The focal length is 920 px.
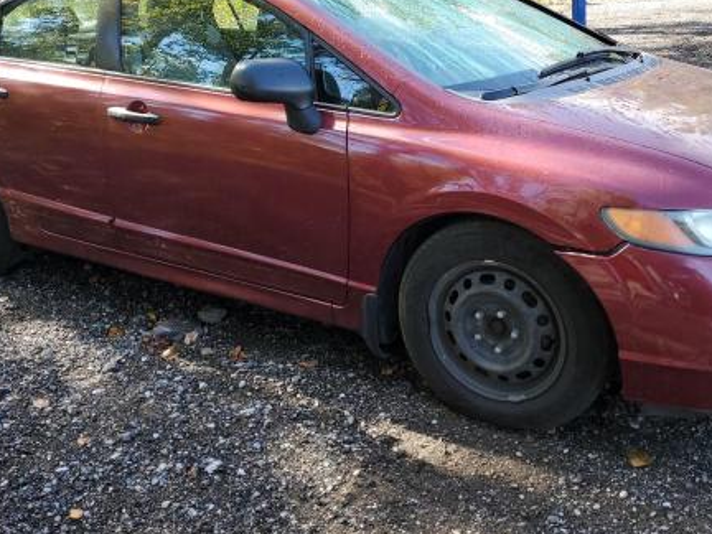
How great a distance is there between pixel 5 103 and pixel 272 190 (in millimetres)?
1647

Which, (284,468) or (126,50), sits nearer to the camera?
(284,468)

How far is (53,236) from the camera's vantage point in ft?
14.3

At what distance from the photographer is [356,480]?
3.02 meters

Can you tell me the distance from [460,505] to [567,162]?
112cm

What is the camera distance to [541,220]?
112 inches

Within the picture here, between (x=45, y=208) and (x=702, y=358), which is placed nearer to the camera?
(x=702, y=358)

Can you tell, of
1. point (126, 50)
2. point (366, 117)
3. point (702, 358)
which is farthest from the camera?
point (126, 50)

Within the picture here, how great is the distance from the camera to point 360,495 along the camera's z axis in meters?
2.95

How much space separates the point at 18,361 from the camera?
157 inches

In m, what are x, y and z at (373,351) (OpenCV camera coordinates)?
(0.07, 0.33, 3.54)

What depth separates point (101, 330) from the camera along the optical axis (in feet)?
13.9

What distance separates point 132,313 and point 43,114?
1002 mm

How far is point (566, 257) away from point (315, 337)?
1.49 m

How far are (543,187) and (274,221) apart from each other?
1.10 m

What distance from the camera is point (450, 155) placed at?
3.01 meters

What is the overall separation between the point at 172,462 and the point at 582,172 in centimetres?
168

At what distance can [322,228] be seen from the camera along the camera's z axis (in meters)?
3.36

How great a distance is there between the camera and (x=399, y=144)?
123 inches

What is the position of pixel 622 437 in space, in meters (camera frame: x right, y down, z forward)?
(0.92, 0.59, 3.16)

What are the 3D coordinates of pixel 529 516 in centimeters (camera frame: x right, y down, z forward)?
(53, 75, 279)

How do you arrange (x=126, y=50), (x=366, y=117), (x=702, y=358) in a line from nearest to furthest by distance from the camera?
(x=702, y=358), (x=366, y=117), (x=126, y=50)

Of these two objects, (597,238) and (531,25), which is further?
(531,25)
